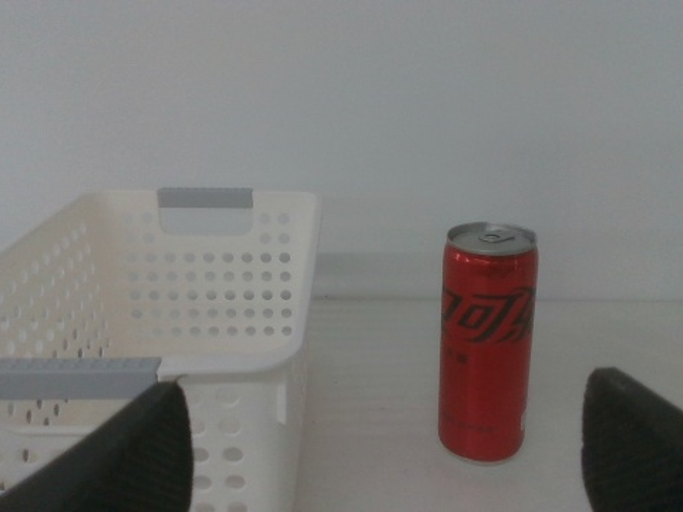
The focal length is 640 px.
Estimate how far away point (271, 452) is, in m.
0.289
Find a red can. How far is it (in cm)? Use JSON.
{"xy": [491, 251], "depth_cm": 35.4}
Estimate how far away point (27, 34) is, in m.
0.553
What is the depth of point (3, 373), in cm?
25.1
